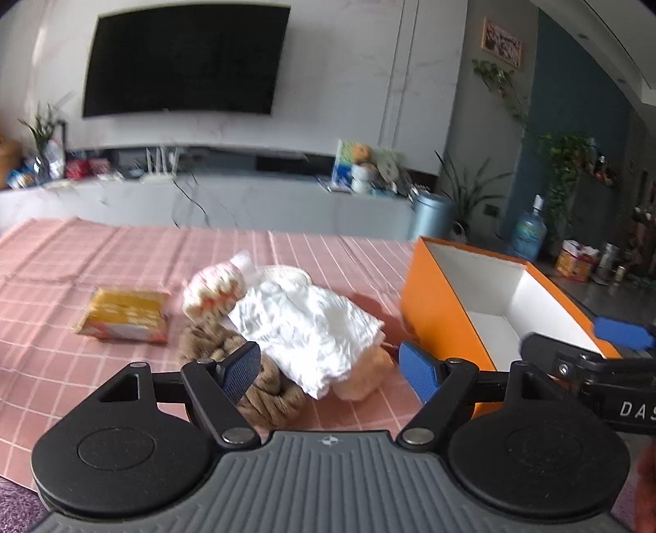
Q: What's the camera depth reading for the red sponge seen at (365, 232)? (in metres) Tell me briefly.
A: I can't see the red sponge here.
Q: Where in the image do you see the pink checked cloth, and how far from the camera (in metres)?
A: (82, 262), 0.45 meters
Q: Give a pixel on a yellow packet, and its distance along the optical axis in metres.
A: (126, 313), 0.30 meters
